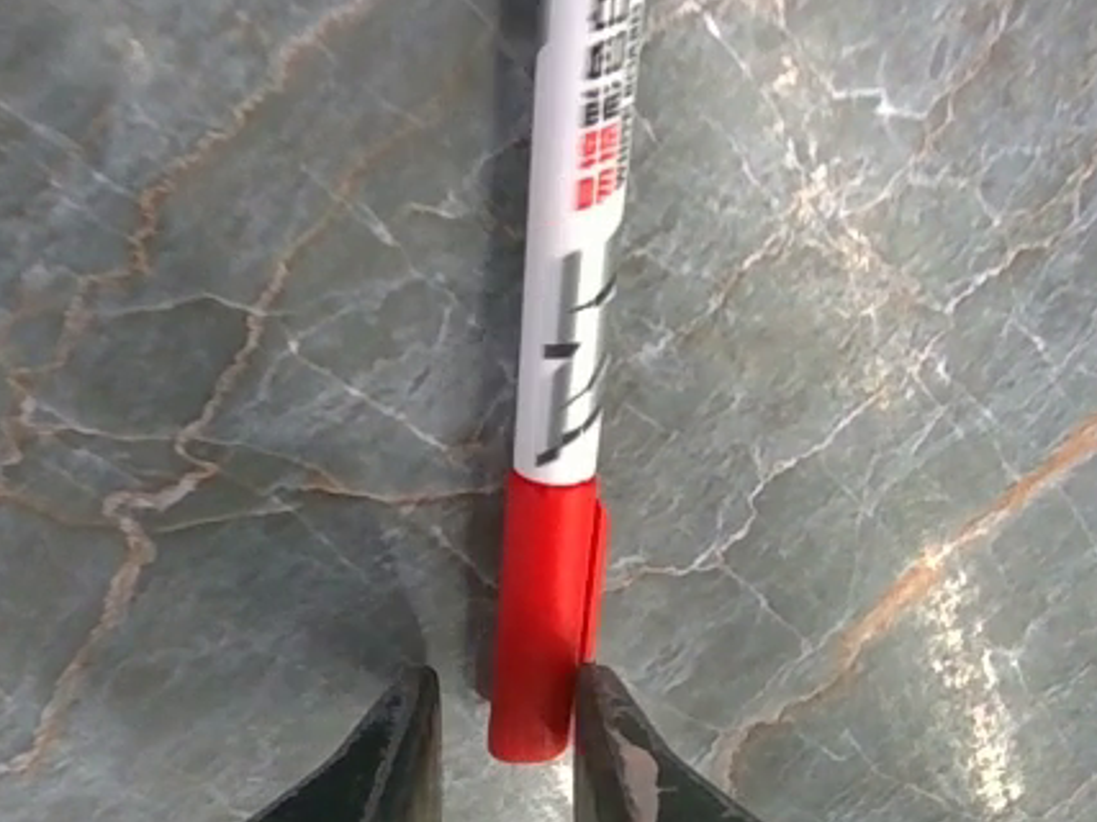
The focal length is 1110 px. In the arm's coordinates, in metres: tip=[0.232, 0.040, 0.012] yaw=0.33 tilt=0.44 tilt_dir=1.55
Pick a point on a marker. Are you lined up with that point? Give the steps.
Marker: at (589, 21)
Spot straight below the gripper: (506, 691)
Gap right in the image ≈ 0.010 m
Gap up in the image ≈ 0.081 m
Image right, in the arm's axes = (cos(yaw), sin(yaw)) = (cos(0.33), sin(0.33)) = (0.946, 0.324)
Image up, in the arm's axes = (-sin(yaw), cos(yaw)) = (-0.324, 0.946)
Move = gap right * image right + gap up * image up = 0.010 * (0.946, 0.324) + 0.081 * (-0.324, 0.946) = (-0.017, 0.080) m
Target = tip + move = (0.232, 0.040) + (-0.017, 0.080) = (0.215, 0.120) m
Distance to move = sqrt((-0.017)^2 + 0.080^2) = 0.082 m
Lined up (within 0.02 m)? 0.082 >= 0.02, so no
